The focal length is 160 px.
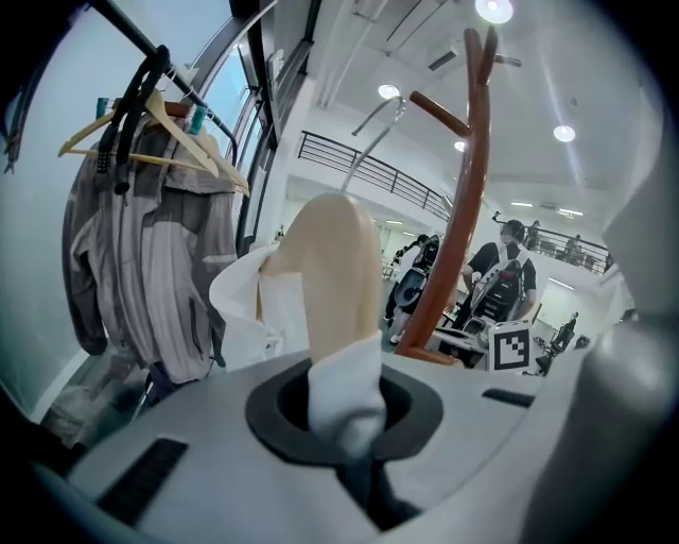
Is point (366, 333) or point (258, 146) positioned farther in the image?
point (258, 146)

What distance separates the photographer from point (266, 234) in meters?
3.113

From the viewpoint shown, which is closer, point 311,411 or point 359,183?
point 311,411

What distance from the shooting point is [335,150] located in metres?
3.932

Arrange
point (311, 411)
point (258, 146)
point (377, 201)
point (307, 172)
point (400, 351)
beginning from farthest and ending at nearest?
point (377, 201), point (307, 172), point (258, 146), point (400, 351), point (311, 411)

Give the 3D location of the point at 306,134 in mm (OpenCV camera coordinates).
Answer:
(-884, -3661, 3546)

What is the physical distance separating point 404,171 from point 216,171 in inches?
233.55

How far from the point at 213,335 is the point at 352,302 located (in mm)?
635

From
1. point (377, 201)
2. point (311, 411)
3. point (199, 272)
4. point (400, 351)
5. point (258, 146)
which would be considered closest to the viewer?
point (311, 411)

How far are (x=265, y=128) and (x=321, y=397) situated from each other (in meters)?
2.727

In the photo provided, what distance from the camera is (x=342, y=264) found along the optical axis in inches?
2.99

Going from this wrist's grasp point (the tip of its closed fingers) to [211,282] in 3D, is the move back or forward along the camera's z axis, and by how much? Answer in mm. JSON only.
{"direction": "forward", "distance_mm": 260}

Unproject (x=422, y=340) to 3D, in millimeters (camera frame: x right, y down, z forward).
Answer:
(104, 88, 176)

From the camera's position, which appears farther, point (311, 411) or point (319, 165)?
point (319, 165)

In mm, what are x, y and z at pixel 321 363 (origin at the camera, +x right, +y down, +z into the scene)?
(-8, 45, 69)

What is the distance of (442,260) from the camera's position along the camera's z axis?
159mm

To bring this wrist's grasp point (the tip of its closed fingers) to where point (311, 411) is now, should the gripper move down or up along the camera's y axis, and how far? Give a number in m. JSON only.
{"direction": "down", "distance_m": 0.019}

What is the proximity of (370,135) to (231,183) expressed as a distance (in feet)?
17.767

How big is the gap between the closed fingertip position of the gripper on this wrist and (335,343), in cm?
4.1

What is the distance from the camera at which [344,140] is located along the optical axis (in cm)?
387.7

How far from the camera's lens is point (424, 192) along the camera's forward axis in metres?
5.186

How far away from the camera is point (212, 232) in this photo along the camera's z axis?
0.345m

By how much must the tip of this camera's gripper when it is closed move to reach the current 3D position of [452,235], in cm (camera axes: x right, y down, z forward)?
(11.5, -9.1, 4.1)

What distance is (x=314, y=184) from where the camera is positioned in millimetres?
4215

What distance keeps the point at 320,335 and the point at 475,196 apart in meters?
0.205

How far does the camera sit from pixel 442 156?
4.419 m

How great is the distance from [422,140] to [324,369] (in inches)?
252.62
